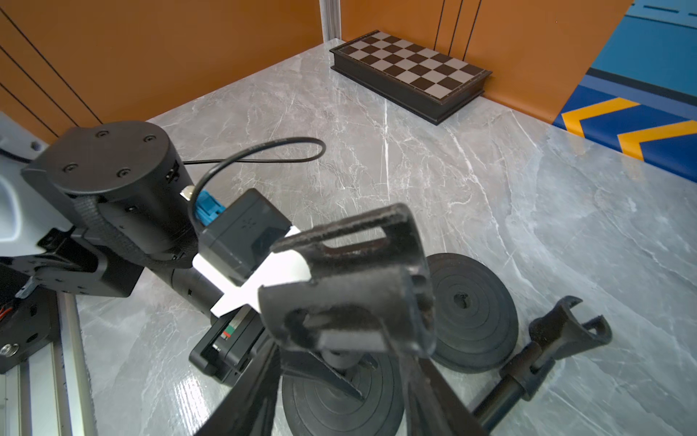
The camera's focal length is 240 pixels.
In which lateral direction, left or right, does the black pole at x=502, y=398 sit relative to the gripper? Right
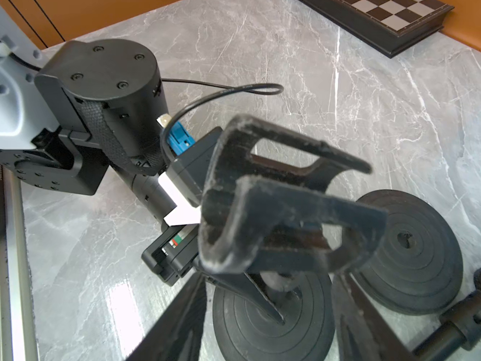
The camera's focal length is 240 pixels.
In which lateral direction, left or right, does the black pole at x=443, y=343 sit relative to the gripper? Right
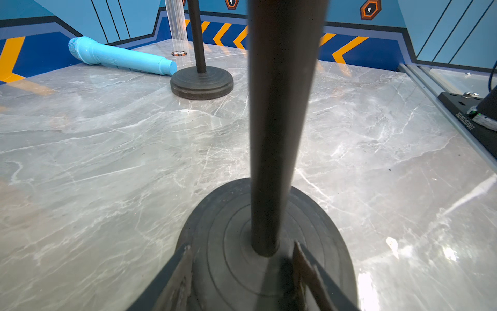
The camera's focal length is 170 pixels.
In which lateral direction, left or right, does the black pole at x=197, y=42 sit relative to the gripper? Left
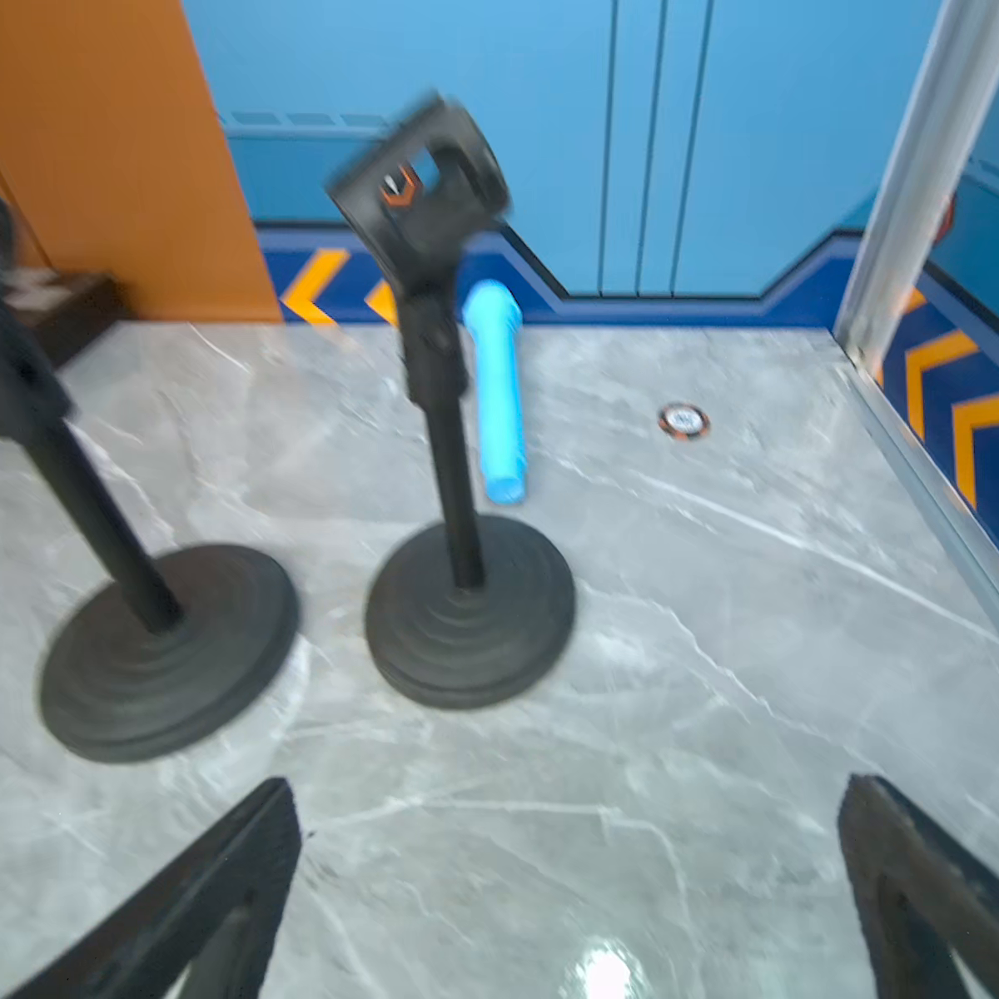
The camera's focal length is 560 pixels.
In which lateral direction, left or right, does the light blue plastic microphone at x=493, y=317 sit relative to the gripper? Left
